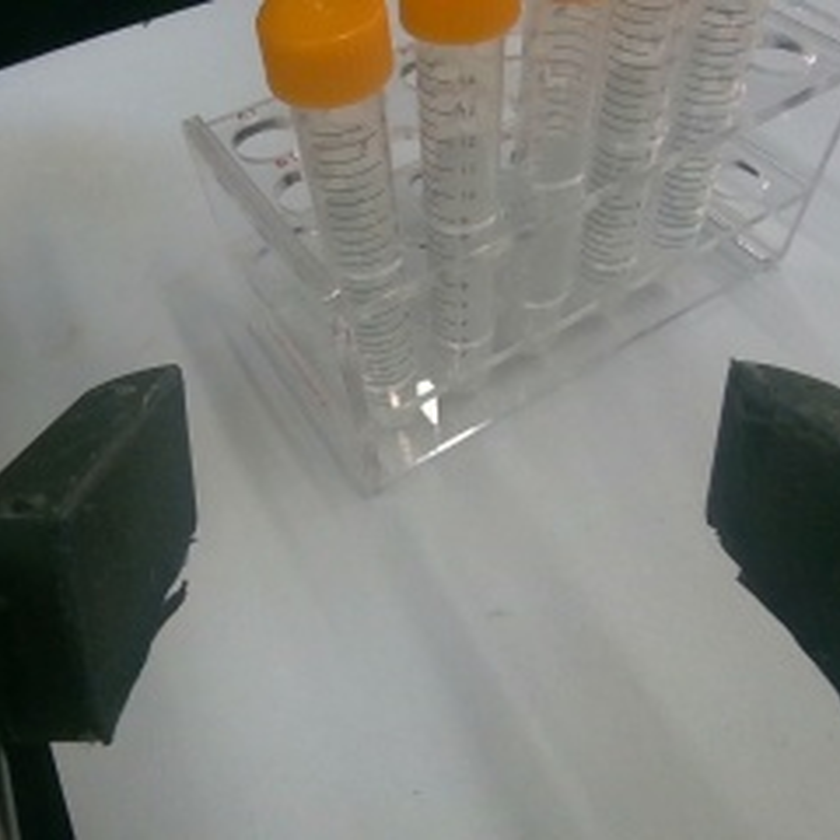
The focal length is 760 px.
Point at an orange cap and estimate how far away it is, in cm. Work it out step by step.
Position in the image: (323, 36)
Opposite edges: (264, 54), (390, 54)
Size in pixels = 390 - 264 = 126 px
True size ~ 1.9 cm
Distance from the camera = focal length * true size / size in pixels = 760 * 1.9 / 126 = 11.5 cm
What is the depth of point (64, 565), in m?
0.069
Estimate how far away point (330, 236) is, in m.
0.148
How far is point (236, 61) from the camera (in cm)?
33.4
